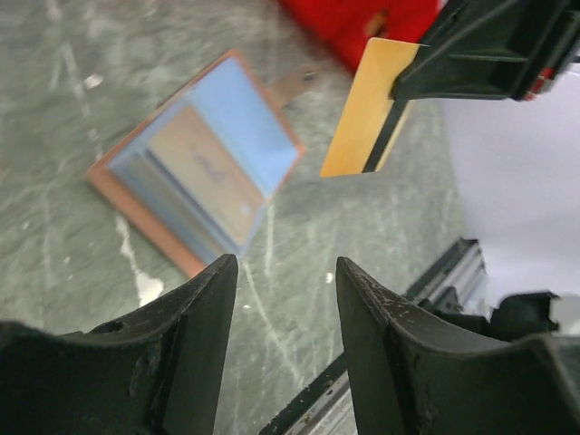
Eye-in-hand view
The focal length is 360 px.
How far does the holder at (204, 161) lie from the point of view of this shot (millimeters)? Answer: Roughly 227 millimeters from the viewpoint.
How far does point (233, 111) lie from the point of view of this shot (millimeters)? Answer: Roughly 259 millimeters from the viewpoint.
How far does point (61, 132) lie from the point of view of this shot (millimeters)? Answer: Roughly 186 millimeters from the viewpoint.
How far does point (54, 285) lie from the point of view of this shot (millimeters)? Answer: Roughly 177 millimeters from the viewpoint.
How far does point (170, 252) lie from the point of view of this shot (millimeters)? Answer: Roughly 216 millimeters from the viewpoint.
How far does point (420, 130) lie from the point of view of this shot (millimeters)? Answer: Roughly 551 millimeters from the viewpoint.
